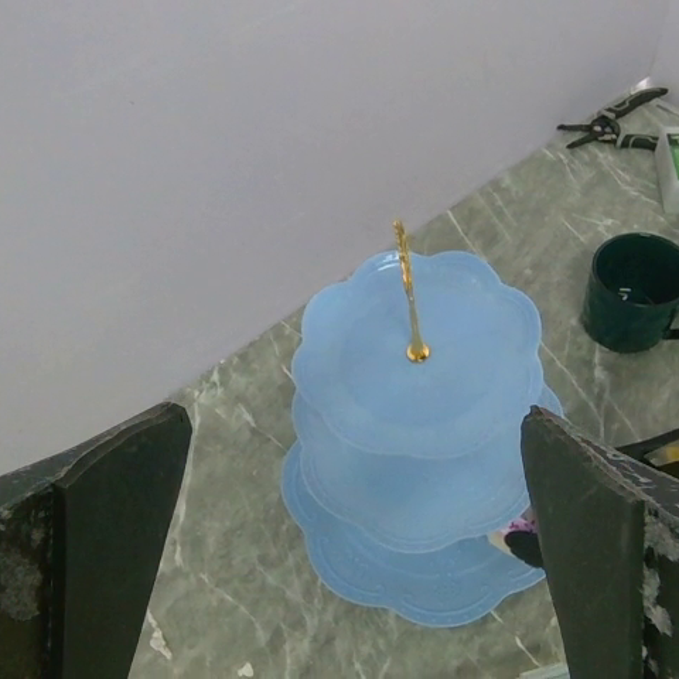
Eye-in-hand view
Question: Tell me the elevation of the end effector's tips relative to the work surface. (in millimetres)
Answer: 400

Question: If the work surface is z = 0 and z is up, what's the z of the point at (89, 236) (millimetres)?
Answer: 206

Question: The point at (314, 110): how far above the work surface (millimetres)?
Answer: 204

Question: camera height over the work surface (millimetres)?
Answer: 533

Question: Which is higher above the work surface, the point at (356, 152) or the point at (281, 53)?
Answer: point at (281, 53)

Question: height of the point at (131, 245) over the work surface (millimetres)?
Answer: 179

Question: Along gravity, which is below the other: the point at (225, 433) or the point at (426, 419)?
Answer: point at (225, 433)

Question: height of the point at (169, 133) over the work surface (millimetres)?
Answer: 250

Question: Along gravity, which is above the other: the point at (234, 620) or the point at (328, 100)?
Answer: point at (328, 100)

